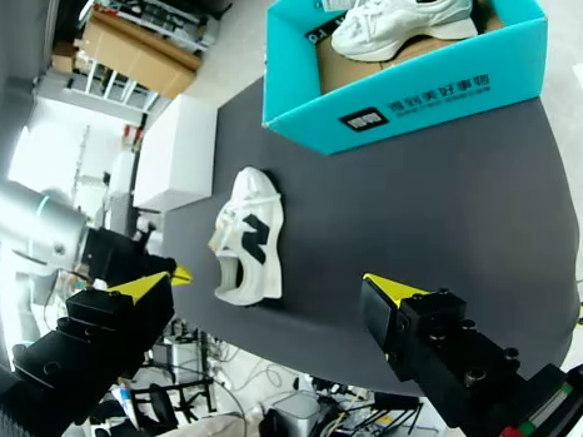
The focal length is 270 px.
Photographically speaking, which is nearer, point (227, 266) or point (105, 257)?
point (105, 257)

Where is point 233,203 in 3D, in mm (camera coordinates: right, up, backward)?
(-114, 29, -513)

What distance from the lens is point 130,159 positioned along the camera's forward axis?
1.66 meters

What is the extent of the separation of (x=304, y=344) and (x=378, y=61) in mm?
535

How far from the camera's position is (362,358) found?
38.2cm

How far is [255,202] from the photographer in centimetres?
50.9

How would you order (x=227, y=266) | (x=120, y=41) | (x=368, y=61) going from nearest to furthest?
(x=368, y=61) → (x=227, y=266) → (x=120, y=41)

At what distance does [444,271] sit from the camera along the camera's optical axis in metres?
0.32

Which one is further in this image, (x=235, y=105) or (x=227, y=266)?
(x=235, y=105)

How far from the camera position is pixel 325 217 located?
1.533 ft

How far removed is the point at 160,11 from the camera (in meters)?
2.27

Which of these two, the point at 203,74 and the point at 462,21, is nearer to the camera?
the point at 462,21

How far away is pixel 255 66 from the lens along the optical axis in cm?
201.9

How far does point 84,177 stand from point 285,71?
418.5 centimetres

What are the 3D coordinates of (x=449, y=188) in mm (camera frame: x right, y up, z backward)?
(223, 35, -323)

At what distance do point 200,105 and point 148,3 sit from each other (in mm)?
3025

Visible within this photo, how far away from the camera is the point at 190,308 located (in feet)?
2.52

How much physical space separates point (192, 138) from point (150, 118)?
4453 mm

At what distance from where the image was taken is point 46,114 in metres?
2.90

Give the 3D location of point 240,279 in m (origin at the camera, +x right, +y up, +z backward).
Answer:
(-0.099, -0.125, -0.516)

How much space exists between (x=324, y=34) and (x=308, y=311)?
569 millimetres

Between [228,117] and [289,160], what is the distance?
0.33 metres

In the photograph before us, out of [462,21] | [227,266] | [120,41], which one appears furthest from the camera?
[120,41]
